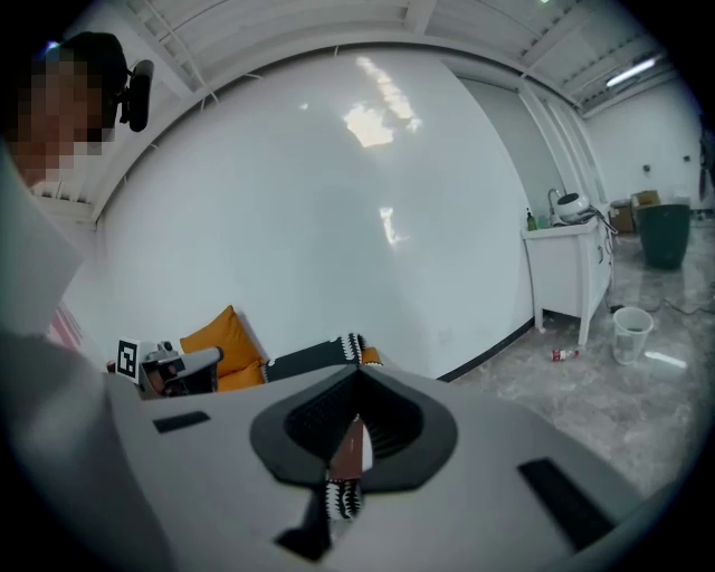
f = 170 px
The range from the camera to the point at <274, 369> is 0.838 metres.
The depth of the point at <273, 180> is 0.781 metres.
The Euclidean distance from the point at <268, 152> to the point at <297, 205> measures 0.395 metres.
Measured from the camera, the point at <297, 205> is 0.808 metres away.
